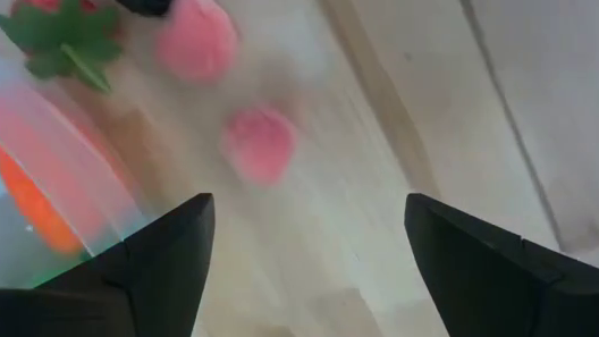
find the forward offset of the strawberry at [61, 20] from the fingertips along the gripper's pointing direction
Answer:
approximately 4.0 cm
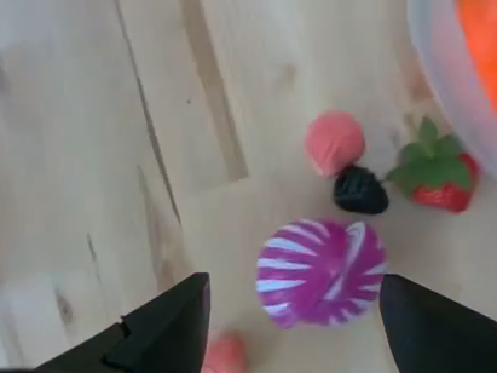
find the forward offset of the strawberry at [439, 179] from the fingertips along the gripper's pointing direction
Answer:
approximately 6.8 cm
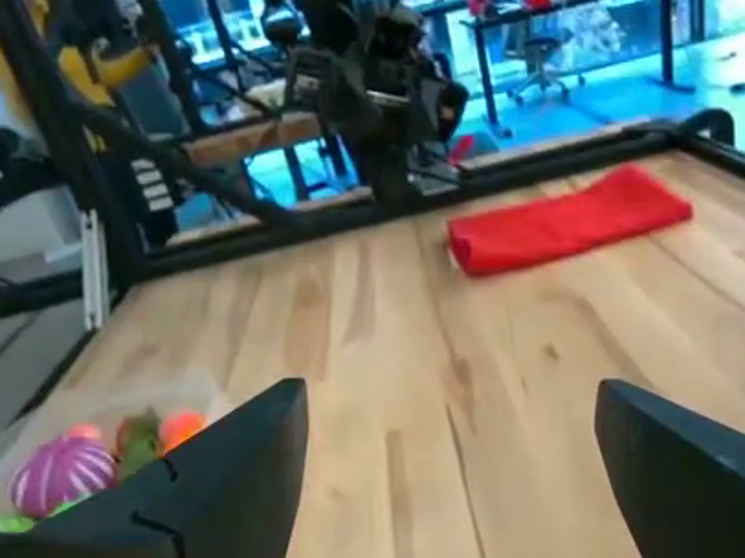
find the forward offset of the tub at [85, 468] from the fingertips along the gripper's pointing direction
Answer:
approximately 20.3 cm
